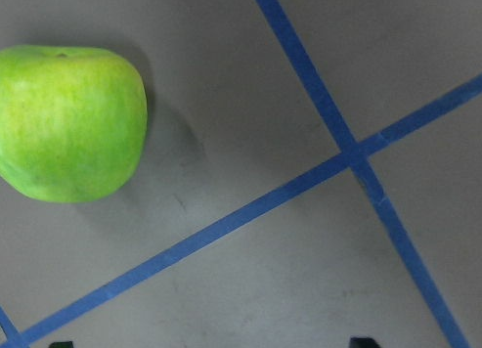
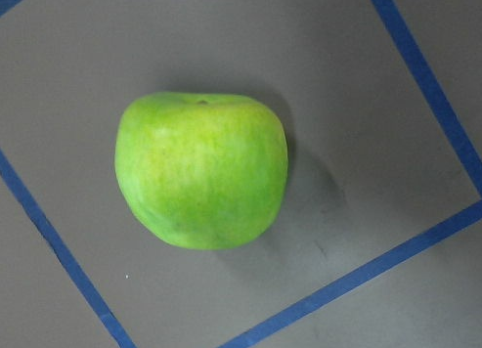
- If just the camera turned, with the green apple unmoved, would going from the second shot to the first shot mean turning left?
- no
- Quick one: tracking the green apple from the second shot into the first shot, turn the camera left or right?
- left
